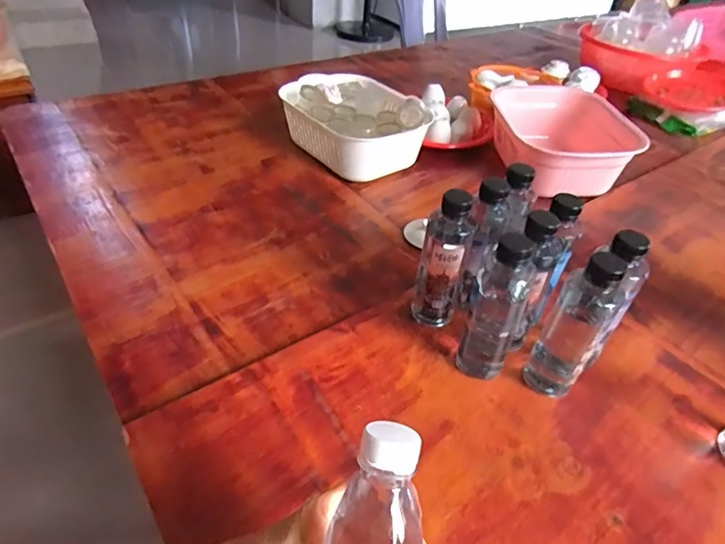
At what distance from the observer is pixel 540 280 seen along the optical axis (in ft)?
1.62

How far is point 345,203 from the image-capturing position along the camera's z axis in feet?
2.69

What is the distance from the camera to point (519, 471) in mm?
462

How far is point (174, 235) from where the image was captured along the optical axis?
2.367 ft

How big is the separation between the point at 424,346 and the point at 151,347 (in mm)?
325

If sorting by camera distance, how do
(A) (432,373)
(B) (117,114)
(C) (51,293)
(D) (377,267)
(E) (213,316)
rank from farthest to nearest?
(C) (51,293) > (B) (117,114) > (D) (377,267) > (E) (213,316) > (A) (432,373)

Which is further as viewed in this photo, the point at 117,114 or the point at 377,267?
the point at 117,114

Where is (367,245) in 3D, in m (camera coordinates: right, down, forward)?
(0.007, -0.042, 0.743)

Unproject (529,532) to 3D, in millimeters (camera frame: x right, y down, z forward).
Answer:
(148, 231, 420)

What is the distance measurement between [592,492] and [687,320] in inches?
12.84

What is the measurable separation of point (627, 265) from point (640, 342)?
0.18 metres

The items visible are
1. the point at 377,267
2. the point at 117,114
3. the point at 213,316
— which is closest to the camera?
the point at 213,316

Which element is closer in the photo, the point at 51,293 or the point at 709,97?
the point at 709,97

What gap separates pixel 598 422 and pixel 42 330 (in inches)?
74.67

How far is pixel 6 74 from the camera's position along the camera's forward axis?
4.268ft

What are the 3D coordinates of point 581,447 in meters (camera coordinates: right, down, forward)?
(0.224, 0.179, 0.483)

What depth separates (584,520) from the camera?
0.43 m

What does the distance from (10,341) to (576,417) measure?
193.6 cm

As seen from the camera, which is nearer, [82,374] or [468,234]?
[468,234]

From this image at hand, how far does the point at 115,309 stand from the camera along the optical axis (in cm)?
60.5

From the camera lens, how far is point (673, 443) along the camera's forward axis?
1.633ft

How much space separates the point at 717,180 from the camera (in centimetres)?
94.0

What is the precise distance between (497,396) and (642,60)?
1239 mm
